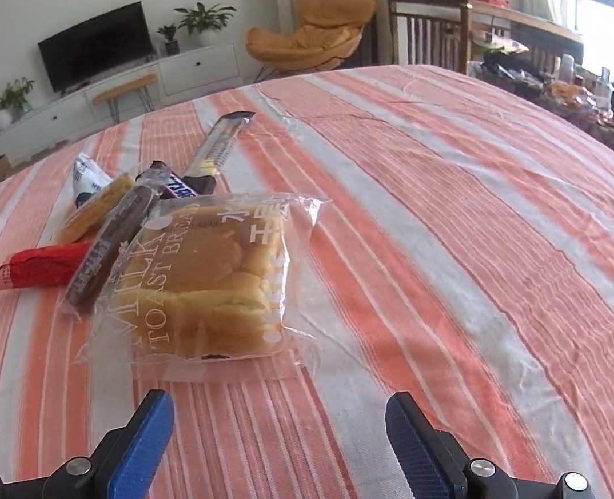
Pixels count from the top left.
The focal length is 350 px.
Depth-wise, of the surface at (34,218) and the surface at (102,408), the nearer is the surface at (102,408).
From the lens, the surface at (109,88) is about 2.150 metres away.
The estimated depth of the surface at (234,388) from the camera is 0.146 metres.
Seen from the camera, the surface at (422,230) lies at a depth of 0.222 metres.
